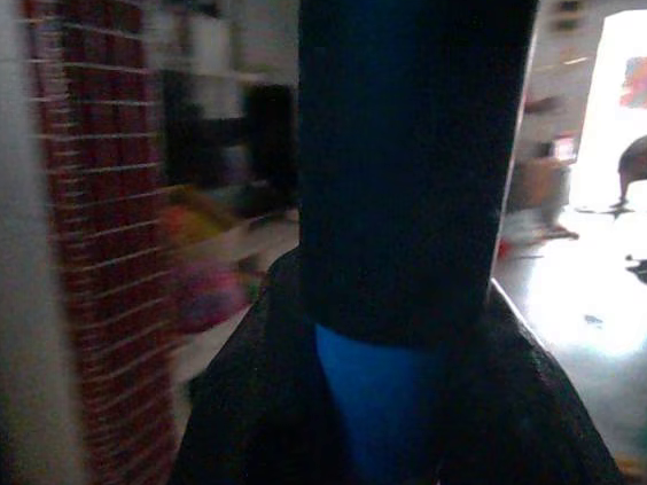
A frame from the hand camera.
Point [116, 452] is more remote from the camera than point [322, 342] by 0.758 m.
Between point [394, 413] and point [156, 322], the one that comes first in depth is point [394, 413].
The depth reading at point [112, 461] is 0.817 m.
